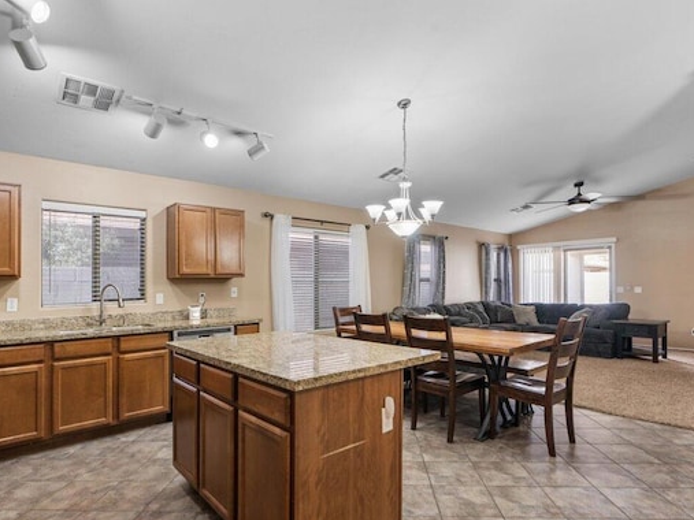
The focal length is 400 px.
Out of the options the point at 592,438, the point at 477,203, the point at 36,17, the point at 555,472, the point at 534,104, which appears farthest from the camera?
the point at 477,203

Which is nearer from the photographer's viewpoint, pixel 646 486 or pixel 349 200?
pixel 646 486

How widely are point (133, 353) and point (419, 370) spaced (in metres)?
2.47

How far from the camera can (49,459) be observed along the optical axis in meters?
2.88

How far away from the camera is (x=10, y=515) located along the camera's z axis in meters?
2.17

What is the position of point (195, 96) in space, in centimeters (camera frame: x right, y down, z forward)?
(-113, -122, 302)

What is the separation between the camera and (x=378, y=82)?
3173mm

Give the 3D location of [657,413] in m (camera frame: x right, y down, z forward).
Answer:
(2.92, 1.45, 3.73)

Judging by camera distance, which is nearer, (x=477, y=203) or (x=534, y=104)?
(x=534, y=104)

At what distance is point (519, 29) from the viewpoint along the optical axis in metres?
2.83

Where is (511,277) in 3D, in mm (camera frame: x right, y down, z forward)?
(3824, 407, 9306)

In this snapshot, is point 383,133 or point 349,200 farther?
point 349,200

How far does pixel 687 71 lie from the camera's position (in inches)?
144

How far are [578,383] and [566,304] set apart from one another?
3298 mm

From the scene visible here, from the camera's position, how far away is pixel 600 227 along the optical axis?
27.0 ft

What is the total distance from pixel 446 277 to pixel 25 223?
648 centimetres

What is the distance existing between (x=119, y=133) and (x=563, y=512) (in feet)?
13.5

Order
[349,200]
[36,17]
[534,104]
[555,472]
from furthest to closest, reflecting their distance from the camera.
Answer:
1. [349,200]
2. [534,104]
3. [555,472]
4. [36,17]

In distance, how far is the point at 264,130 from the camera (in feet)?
12.0

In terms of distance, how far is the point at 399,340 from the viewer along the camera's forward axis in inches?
146

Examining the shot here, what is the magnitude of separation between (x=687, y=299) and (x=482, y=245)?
3655 millimetres

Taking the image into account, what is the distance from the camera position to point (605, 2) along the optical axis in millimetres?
2703

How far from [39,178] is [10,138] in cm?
39
